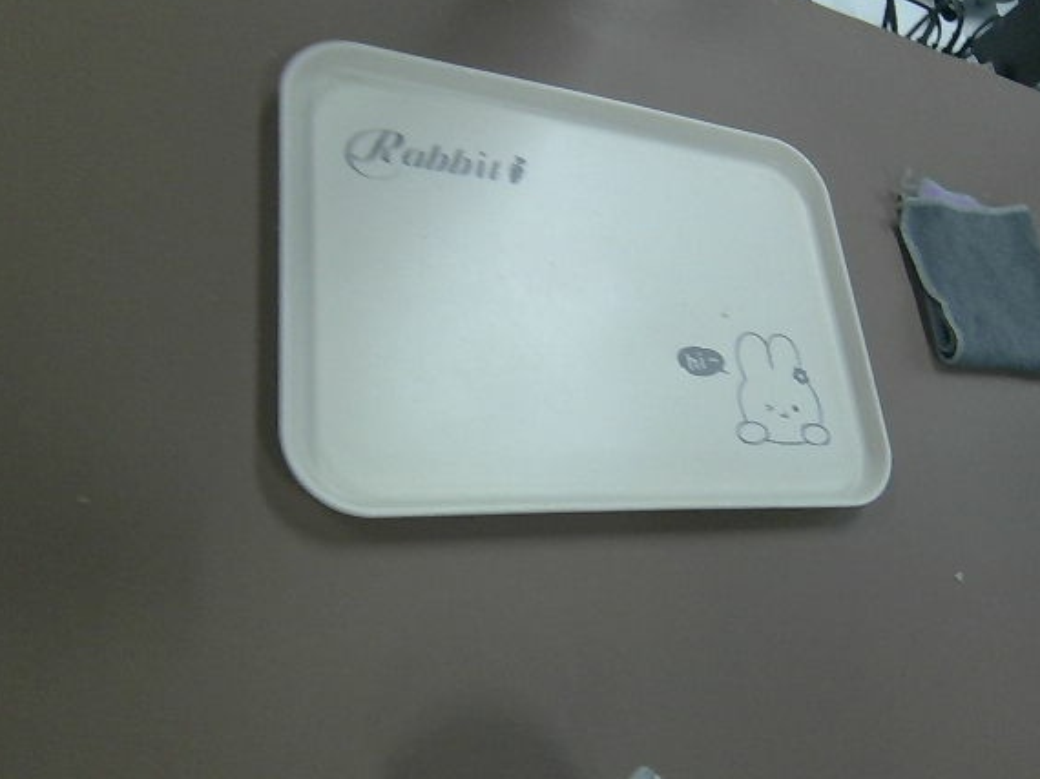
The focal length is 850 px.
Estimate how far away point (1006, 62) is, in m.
0.855
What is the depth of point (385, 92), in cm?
39.3
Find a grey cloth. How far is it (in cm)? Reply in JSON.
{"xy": [997, 318], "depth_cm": 53.5}
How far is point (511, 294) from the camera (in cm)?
38.9
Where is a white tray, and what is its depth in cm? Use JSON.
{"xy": [562, 300], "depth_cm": 40.0}
